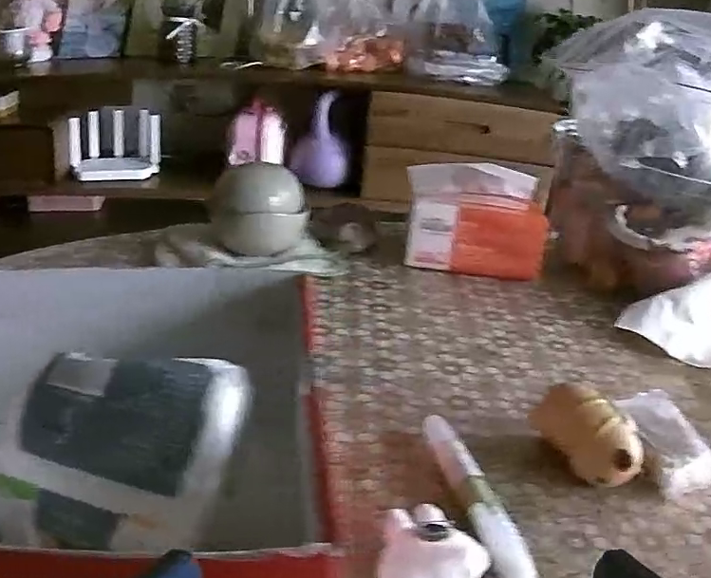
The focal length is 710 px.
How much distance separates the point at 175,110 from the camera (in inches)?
78.71

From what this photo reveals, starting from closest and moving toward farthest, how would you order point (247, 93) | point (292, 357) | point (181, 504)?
point (181, 504) → point (292, 357) → point (247, 93)

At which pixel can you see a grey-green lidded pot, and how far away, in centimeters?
(258, 210), 62.6 centimeters

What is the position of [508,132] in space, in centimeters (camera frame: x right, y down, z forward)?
(38.3, -40.7, 176.4)

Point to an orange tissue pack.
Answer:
[473,222]

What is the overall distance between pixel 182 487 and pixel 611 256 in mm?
523

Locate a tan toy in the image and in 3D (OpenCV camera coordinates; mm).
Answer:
(591, 434), at (139, 83, 396)

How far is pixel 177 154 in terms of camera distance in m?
2.041

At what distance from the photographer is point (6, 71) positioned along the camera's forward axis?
1.818 metres

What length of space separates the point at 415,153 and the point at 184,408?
1570mm

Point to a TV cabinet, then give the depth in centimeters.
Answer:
(215, 120), 200.8 centimeters

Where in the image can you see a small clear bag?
(673, 442)

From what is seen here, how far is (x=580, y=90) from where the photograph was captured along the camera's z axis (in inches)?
25.22

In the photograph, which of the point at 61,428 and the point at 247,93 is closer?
the point at 61,428

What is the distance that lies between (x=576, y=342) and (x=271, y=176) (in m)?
0.306

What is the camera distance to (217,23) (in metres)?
1.932

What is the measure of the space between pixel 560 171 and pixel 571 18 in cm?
133.3

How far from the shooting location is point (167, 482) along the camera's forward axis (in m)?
0.270

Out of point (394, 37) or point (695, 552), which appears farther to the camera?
point (394, 37)

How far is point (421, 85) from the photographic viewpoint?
5.753ft

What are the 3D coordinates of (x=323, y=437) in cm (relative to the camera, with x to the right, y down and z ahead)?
(-1.2, 5.5, 26.0)

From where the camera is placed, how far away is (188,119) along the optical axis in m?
2.010

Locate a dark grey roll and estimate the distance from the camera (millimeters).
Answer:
(131, 413), 283 millimeters
